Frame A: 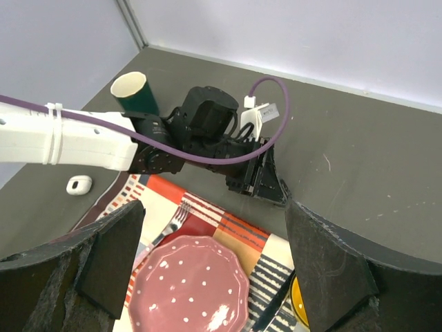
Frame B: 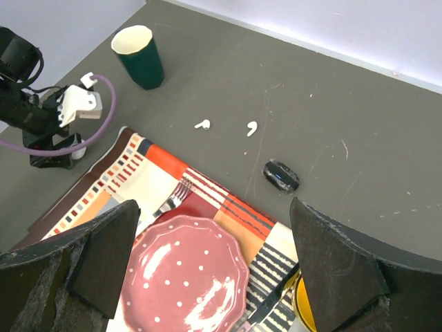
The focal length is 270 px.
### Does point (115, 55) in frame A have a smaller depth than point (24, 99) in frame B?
no

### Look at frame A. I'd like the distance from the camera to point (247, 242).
46.8 centimetres

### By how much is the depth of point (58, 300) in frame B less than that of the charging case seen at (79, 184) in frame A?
51.7 centimetres

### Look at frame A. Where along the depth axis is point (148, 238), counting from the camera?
51.3 centimetres

